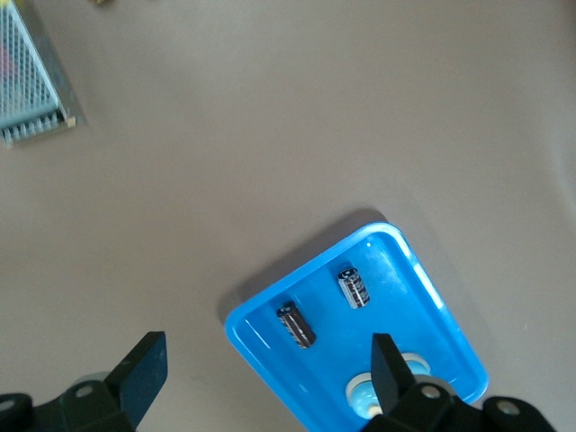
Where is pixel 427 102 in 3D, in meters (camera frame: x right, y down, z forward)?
(0.165, -0.143, 0.421)

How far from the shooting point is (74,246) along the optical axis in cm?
44.5

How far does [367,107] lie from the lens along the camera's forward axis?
0.419 metres

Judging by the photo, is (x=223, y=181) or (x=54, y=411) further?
(x=223, y=181)

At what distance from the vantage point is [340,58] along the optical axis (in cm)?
40.2

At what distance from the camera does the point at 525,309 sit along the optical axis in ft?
1.671

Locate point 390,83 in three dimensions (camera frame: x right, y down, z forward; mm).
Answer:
(118, -162, 412)

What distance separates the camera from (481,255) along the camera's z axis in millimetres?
481

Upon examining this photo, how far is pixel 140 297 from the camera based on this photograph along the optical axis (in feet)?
1.541

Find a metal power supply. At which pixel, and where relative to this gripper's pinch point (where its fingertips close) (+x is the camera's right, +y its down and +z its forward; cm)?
[27, 85], offset (-26.4, -20.2, 19.6)

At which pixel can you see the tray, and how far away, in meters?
(414, 310), 0.498 meters

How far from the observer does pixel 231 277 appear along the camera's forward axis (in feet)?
1.540

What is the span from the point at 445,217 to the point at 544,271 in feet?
0.582

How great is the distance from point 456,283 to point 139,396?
0.468 m

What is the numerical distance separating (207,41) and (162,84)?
2.76 inches

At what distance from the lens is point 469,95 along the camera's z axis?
0.422 m

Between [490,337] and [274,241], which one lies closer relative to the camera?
[274,241]

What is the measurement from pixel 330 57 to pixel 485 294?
390 mm

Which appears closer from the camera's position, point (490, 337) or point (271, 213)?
point (271, 213)
